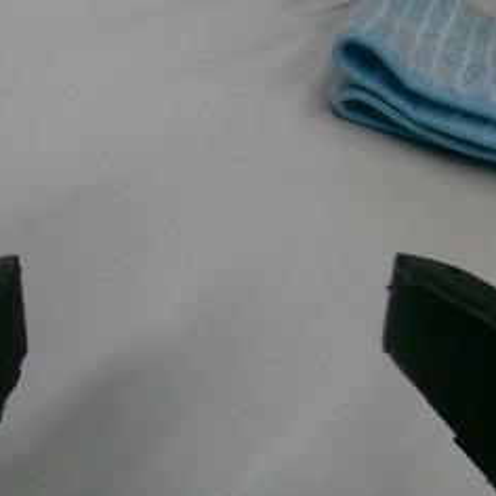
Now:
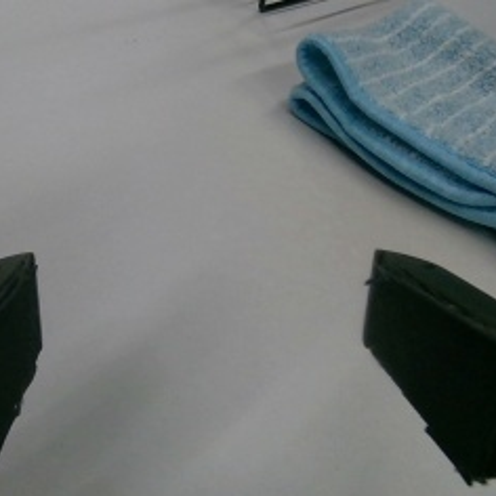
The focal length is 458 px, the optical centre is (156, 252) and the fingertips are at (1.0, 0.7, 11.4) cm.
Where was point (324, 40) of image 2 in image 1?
[362, 33]
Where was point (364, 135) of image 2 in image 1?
[434, 118]
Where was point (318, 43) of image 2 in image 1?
[357, 38]
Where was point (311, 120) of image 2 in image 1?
[365, 118]
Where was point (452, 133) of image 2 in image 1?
out of view
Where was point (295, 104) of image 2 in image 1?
[343, 106]
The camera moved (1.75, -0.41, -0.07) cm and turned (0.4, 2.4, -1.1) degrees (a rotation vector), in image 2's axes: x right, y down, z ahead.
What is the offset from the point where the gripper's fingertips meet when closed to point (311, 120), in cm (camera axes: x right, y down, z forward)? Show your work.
In image 1: (365, 118)
Lens distortion: small
With the camera's turn undone = (365, 118) rotated by (-0.4, -2.4, 1.1) degrees = (344, 128)
Parallax in x = 344 - 311 = 33 px
Pixels from centre = 344 - 156 = 188 px
Depth = (focal length * move right - pixels from centre * move ahead) / parallax = (458 * 1.75 - 188 * (-0.07)) / 33 = (801.5 - (-13.16)) / 33 = 814.66 / 33 = 24.7 cm
Right of the camera = (x - centre x) * depth / focal length = (311 - 156) * 24.7 / 458 = 8.4 cm
Down from the camera = (y - centre y) * depth / focal length = (120 - 252) * 24.7 / 458 = -7.1 cm
Offset = (right, down, depth) - fingertips = (8.4, -7.1, 24.7) - (1.0, 0.7, 11.4) = (7.4, -7.8, 13.3) cm
Between the fingers? no
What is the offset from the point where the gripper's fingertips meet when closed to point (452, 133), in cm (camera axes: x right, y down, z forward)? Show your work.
In image 1: out of view, so can't triangulate
Depth by eye: about 22.3 cm
Right of the camera: about 14.6 cm
Down from the camera: about -5.9 cm
Offset = (right, down, depth) - fingertips = (14.6, -5.9, 22.3) - (1.0, 0.7, 11.4) = (13.6, -6.6, 10.9) cm
Between the fingers? no
